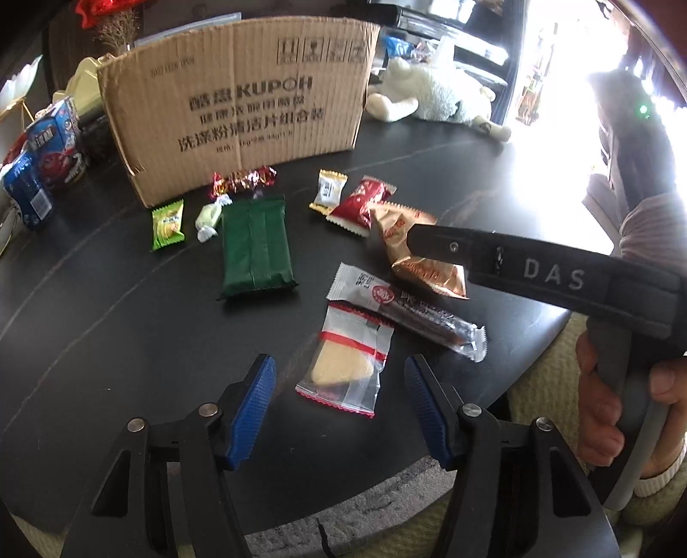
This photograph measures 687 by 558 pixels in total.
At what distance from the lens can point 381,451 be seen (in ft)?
0.415

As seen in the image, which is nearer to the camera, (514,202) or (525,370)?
(525,370)

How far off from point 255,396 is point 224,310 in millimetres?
84

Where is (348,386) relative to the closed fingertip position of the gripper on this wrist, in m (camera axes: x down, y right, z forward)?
(0.017, 0.005, 0.006)

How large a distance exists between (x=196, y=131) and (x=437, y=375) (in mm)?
255

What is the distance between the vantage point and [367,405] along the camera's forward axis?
0.435 ft

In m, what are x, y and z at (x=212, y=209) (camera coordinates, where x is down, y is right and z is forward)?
(-0.066, -0.103, 0.189)

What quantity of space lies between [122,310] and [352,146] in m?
0.275

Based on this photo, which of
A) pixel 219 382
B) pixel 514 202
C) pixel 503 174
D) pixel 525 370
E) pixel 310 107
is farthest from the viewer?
pixel 503 174

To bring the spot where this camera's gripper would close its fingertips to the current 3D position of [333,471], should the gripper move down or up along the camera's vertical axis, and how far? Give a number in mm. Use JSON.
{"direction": "down", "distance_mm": 62}

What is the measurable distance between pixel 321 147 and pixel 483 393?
0.265 m

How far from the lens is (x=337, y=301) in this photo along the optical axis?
0.167 m

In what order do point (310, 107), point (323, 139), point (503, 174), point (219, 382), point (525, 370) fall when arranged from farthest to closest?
point (503, 174) > point (323, 139) > point (310, 107) > point (525, 370) > point (219, 382)

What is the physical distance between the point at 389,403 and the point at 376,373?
0.066ft

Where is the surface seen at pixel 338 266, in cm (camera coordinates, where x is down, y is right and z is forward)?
(-1.8, -0.1, 18.5)

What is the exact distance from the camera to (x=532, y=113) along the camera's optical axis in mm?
2092

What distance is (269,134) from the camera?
0.203 metres

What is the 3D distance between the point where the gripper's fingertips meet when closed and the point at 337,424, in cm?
3.8

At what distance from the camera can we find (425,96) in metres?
0.320

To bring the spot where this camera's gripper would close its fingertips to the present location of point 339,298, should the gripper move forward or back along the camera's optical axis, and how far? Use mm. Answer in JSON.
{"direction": "forward", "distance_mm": 30}

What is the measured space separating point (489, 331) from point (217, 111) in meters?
0.271

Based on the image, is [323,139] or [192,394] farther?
[323,139]

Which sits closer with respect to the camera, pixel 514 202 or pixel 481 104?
pixel 514 202

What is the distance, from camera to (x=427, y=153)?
11.67 inches

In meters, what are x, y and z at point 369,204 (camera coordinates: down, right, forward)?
(-0.063, 0.021, 0.182)

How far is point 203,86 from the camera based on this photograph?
0.131 metres

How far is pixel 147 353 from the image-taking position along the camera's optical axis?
135 millimetres
